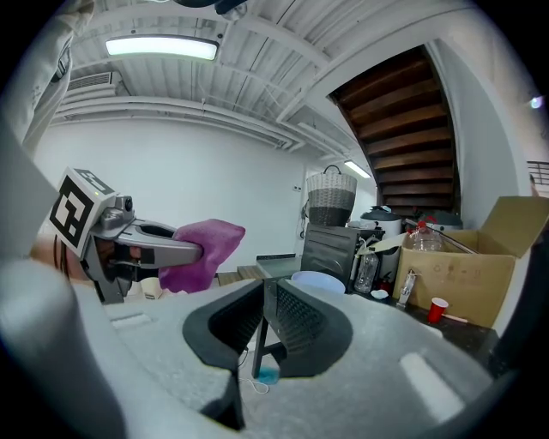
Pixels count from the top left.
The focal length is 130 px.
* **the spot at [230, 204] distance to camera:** 2.06 m.
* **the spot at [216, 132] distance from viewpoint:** 1.84 m.
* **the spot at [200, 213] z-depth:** 1.86 m.
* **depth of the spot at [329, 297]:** 0.07 m.
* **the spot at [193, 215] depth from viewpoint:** 1.81 m.
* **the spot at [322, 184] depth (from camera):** 0.97 m.
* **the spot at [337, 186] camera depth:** 0.91 m.
